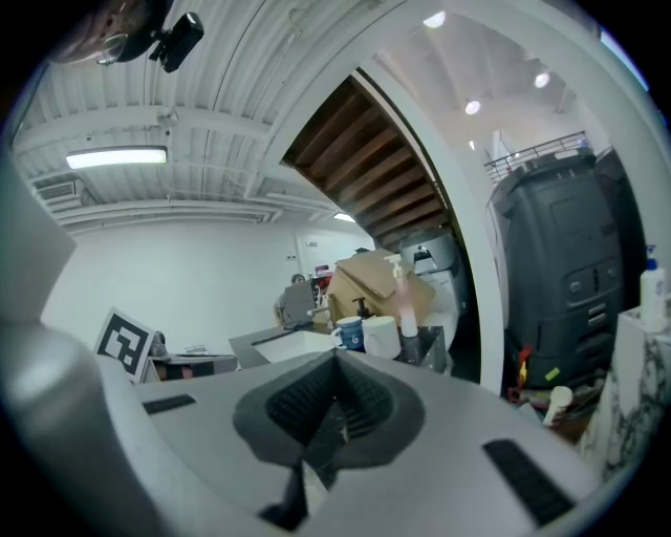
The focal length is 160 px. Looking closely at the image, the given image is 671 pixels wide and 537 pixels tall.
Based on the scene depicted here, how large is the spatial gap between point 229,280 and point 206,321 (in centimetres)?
71.4

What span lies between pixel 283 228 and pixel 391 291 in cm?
284.2

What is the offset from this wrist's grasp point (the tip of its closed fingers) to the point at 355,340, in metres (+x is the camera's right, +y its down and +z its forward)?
(0.059, 0.141, 0.308)

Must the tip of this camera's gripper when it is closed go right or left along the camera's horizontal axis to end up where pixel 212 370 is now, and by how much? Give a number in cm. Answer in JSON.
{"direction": "left", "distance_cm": 15.6}

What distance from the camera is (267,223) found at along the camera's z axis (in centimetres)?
277.7

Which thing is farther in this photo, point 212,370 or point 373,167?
point 373,167

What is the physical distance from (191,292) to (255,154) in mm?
2099

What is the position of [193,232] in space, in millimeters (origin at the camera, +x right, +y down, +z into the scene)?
(-2242, -593, 1928)

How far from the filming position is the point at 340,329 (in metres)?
0.425

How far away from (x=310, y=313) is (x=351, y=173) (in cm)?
180.6

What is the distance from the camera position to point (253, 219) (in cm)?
249.0

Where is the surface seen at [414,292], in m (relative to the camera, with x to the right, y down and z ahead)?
(0.413, 0.117, 0.791)

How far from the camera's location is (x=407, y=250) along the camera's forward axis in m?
1.447

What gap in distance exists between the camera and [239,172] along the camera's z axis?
1.777 meters

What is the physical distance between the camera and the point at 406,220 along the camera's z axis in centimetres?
218.2

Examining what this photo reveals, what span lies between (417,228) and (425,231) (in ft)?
3.325

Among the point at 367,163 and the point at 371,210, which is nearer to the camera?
the point at 367,163

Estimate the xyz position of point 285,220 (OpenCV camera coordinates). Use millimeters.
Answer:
(-1039, -999, 3024)

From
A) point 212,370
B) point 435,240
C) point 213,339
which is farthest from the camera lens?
point 213,339

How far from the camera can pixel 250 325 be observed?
228.8cm

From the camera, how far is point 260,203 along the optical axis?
7.476ft

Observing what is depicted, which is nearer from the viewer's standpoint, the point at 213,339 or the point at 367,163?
the point at 367,163

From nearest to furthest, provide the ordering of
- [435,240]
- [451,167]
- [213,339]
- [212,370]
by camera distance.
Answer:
[212,370]
[451,167]
[435,240]
[213,339]

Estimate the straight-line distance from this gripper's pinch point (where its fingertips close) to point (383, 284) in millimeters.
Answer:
557

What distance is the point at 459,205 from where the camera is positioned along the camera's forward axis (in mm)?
515

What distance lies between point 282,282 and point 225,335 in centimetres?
128.8

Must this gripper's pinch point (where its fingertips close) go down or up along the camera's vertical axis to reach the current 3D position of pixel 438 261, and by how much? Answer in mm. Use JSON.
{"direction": "up", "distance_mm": 128}
